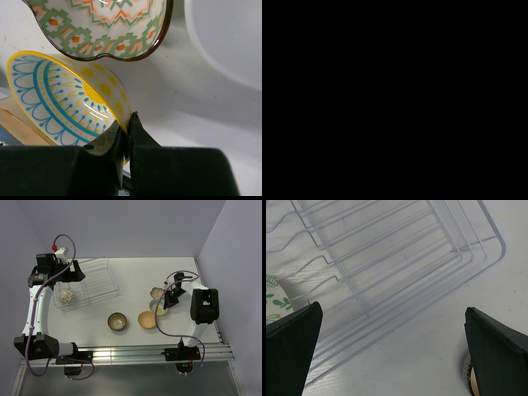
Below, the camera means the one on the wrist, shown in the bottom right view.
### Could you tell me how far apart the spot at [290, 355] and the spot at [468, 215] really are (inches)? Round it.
Roughly 17 in

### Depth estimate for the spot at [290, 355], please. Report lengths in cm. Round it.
Roughly 11 cm

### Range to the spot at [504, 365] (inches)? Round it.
Roughly 4 in

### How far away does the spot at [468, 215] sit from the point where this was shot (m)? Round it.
Roughly 0.46 m

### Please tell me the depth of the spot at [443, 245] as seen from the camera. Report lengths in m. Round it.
Roughly 0.45 m

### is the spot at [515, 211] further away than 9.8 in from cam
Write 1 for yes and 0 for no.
1

